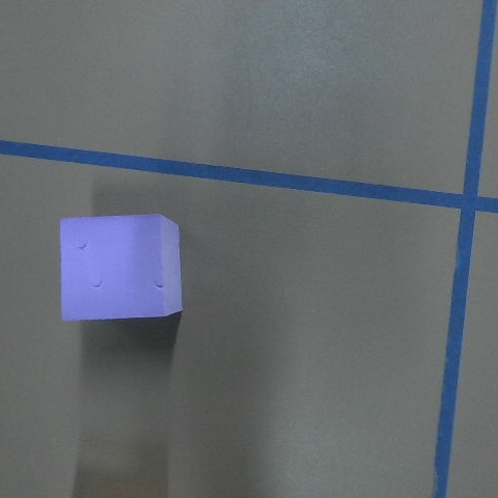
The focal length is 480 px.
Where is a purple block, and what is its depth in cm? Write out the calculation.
Position in the image: (120, 259)
Opposite edges: (118, 216), (122, 317)
Size in the image = √((122 - 118)² + (317 - 216)²) = 101 px
True size ≈ 5.9 cm
Distance = focal length × true size / size in the image = 480 × 5.9 / 101 = 28.0 cm
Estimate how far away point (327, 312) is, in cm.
33.1
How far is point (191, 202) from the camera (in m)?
0.34
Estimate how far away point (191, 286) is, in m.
0.34
